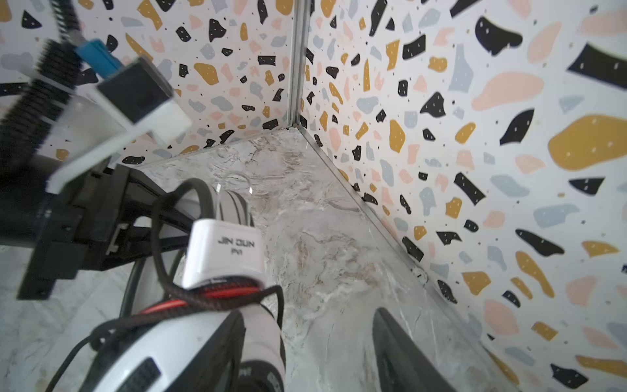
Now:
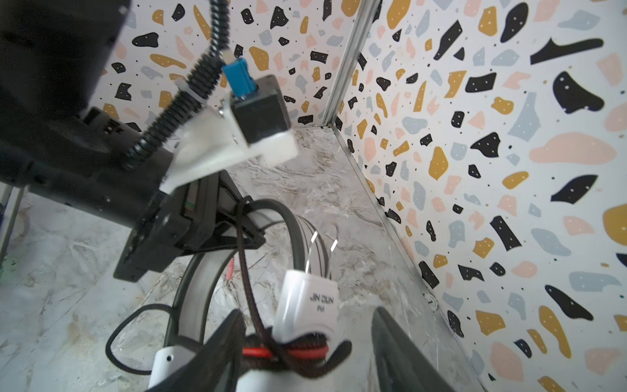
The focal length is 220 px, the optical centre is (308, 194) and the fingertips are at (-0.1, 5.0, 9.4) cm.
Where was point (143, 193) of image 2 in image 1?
[29, 203]
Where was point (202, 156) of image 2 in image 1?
[90, 148]
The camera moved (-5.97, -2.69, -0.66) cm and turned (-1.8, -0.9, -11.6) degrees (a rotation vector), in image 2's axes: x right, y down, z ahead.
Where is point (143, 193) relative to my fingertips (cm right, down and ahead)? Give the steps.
In image 1: (29, 203)
Lens distortion: small
With the camera's turn undone = (29, 203) rotated by (1.8, 0.9, 11.6) degrees = (41, 141)
Shift in x = 41 − 143 = -102 px
Pixels from centre = 41 − 308 = -267 px
Depth = (focal length × move right − pixels from centre × move ahead) / shift = (220 × (-5.97) − (-267) × (-0.66)) / (-102) = (-1313.4 − 176.22) / (-102) = -1489.62 / (-102) = 14.6 cm
Right of the camera = (x − centre x) × depth / focal length = (143 − 308) × 14.6 / 220 = -10.9 cm
Down from the camera = (y − centre y) × depth / focal length = (193 − 194) × 14.6 / 220 = -0.1 cm
From the fingertips = (right, down, depth) − fingertips = (-10.9, -0.1, 14.6) − (-0.1, 5.0, 9.4) = (-10.8, -5.1, 5.2) cm
Between the fingers? no
